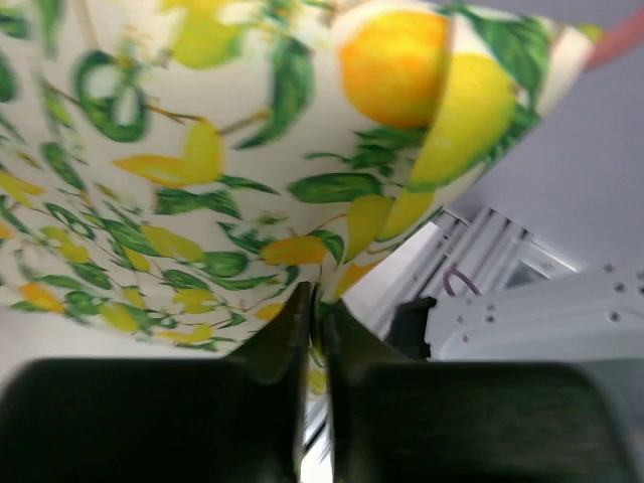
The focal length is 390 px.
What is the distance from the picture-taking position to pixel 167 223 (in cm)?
12.8

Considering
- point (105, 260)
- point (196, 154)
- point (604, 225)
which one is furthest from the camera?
point (604, 225)

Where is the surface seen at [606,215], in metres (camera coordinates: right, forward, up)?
(0.371, 0.509, 0.039)

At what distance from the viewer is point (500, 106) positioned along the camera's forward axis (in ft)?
0.248

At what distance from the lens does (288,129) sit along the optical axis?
9.0cm

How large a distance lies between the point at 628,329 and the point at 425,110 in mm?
223

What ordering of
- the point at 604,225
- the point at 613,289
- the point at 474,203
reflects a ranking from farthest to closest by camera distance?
the point at 474,203, the point at 604,225, the point at 613,289

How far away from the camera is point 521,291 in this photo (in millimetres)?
292

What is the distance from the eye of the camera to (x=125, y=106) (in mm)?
94

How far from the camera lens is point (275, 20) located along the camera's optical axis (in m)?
0.077

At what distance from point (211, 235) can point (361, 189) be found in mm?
56

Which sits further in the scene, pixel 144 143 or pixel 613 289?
pixel 613 289

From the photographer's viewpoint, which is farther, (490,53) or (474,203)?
(474,203)

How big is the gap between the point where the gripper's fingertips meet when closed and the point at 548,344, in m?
0.197

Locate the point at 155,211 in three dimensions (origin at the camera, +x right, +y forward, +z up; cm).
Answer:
(-5.4, 12.5, 1.1)

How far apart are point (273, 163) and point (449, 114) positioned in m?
0.044

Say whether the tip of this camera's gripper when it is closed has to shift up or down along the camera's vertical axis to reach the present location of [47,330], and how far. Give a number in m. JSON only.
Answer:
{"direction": "down", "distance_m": 0.086}

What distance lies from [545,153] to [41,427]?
58.5cm

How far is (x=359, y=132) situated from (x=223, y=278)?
0.086m

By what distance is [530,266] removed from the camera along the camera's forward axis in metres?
0.576

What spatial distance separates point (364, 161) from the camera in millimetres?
93

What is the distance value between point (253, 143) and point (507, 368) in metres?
0.078

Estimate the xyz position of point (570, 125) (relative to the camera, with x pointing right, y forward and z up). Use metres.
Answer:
(0.295, 0.465, 0.144)

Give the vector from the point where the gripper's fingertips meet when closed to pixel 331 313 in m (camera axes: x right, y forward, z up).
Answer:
(0.004, -0.036, 0.000)

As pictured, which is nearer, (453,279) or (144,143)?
(144,143)

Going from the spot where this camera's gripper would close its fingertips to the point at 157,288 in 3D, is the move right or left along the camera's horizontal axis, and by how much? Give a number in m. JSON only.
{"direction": "left", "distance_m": 0.070}

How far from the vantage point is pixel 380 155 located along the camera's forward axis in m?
0.091
